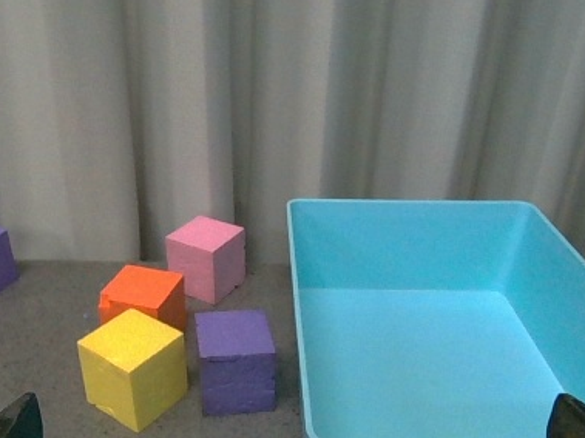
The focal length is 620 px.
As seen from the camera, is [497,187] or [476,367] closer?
[476,367]

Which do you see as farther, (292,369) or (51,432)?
(292,369)

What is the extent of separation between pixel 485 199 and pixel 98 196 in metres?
0.44

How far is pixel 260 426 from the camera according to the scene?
1.517ft

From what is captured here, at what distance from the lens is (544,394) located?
517mm

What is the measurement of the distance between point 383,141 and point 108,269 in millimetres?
337

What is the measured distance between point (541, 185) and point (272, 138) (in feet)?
0.97

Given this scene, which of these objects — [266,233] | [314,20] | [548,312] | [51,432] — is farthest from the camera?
[266,233]

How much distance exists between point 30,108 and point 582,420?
62.7 centimetres

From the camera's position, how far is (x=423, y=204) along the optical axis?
2.060 feet

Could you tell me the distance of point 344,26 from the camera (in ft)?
2.03

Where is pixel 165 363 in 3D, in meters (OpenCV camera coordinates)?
(-0.096, 0.110, 0.455)

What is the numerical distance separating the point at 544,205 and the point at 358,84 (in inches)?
9.69

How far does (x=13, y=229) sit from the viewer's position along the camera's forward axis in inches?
26.96

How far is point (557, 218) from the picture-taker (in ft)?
2.36

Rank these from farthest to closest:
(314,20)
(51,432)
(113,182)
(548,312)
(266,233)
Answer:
1. (266,233)
2. (113,182)
3. (314,20)
4. (548,312)
5. (51,432)

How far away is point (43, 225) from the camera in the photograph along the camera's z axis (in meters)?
0.68

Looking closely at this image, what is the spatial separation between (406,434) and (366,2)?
1.353 ft

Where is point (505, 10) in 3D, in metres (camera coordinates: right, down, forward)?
(0.208, -0.205, 0.645)

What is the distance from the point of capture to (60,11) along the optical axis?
0.57 m

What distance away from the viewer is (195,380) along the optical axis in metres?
0.50

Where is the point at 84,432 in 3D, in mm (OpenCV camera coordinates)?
(-159, 163, 445)

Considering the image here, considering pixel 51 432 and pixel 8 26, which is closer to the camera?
pixel 51 432
